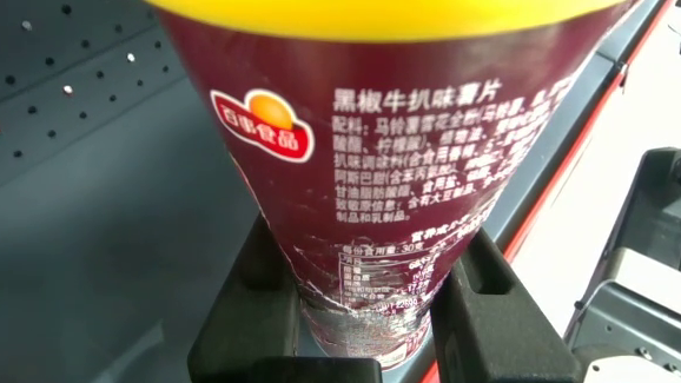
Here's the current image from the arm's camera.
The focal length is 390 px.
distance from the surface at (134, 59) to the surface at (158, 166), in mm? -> About 78 mm.
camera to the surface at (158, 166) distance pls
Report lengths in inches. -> Around 10.5 in.
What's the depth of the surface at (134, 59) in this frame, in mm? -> Close to 267 mm.
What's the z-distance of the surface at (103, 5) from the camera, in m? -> Looks like 0.230 m.
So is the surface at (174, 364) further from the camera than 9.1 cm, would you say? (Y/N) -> Y
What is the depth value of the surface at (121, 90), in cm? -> Depth: 27.1 cm.
